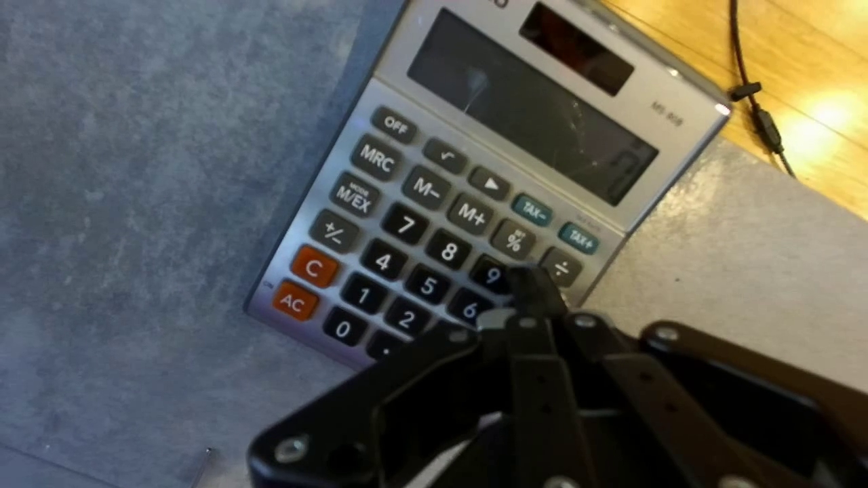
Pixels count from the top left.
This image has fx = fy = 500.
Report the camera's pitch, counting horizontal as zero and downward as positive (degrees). 79°
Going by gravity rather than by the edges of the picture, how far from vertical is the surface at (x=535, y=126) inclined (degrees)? 79°
